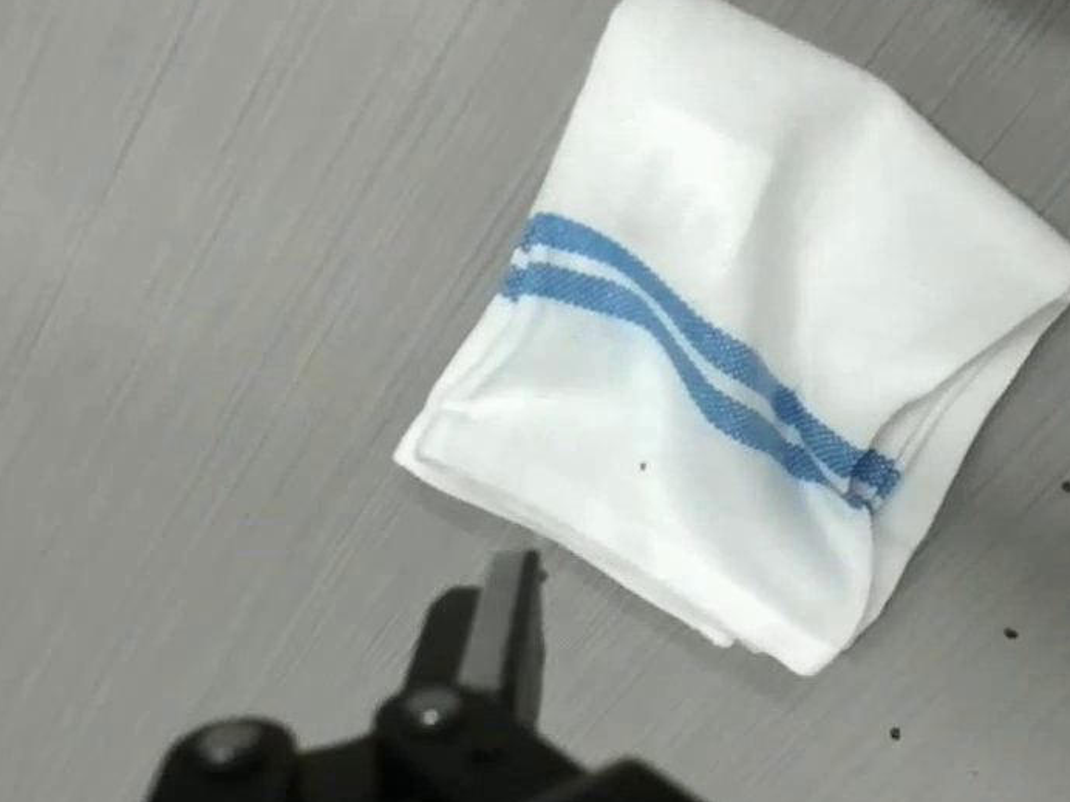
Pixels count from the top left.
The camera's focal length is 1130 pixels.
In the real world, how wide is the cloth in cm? 15.1 centimeters
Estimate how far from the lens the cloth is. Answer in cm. 33.5 centimeters
